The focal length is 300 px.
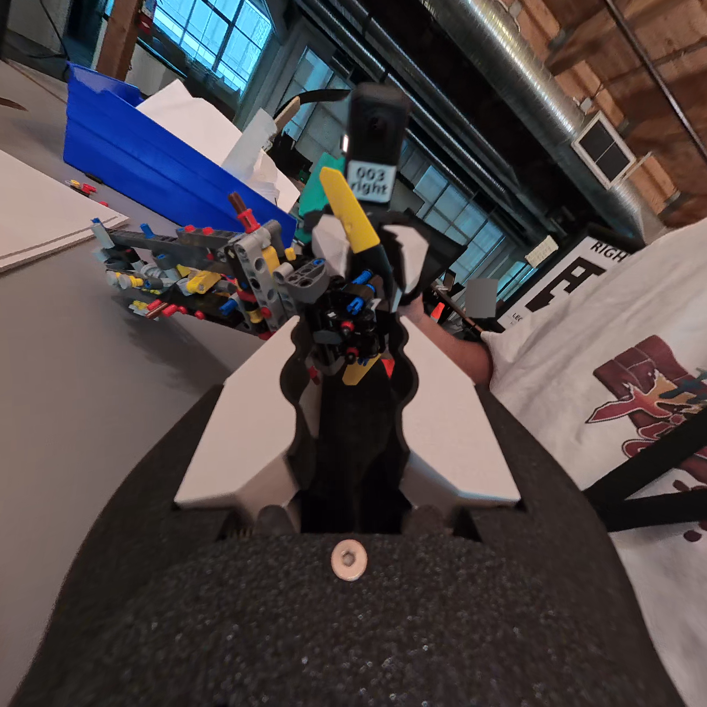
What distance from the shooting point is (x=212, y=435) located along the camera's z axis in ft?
0.25

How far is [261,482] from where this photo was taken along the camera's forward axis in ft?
0.22

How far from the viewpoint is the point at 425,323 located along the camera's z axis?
0.37 meters

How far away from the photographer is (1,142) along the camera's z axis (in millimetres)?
311

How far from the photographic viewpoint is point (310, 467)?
0.22m

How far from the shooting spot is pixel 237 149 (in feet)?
1.24

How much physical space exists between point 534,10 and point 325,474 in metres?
4.86

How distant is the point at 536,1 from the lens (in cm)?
295.7

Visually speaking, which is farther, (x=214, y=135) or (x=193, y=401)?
(x=214, y=135)

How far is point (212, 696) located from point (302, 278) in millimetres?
116

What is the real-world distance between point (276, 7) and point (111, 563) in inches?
287.65

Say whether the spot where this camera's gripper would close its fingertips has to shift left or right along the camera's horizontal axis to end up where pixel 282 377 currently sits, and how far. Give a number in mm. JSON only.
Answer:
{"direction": "left", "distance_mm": 23}

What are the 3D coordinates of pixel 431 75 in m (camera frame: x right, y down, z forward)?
(1.105, -3.922, 4.187)

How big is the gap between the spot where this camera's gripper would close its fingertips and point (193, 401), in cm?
13.8

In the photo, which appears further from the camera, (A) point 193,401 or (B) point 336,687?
(A) point 193,401

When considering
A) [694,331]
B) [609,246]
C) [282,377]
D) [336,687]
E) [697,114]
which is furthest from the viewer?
[697,114]

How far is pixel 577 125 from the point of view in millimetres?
2971

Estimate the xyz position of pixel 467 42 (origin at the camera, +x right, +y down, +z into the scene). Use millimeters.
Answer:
(1075, -2930, 2798)

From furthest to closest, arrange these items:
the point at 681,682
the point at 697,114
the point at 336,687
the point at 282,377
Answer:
1. the point at 697,114
2. the point at 681,682
3. the point at 282,377
4. the point at 336,687

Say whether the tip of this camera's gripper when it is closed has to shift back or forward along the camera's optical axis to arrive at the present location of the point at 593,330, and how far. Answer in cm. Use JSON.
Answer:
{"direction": "forward", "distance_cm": 13.7}

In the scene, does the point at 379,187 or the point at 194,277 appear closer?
the point at 194,277

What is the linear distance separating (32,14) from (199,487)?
6.23m

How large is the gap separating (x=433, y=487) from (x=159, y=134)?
0.49m

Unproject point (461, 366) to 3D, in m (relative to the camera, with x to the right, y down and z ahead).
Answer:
(0.147, 0.018, 0.403)

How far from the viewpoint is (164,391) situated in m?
0.20

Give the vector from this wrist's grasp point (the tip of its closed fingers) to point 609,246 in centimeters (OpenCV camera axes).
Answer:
(54.5, -21.4, 47.8)

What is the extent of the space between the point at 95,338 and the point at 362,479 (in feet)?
0.70
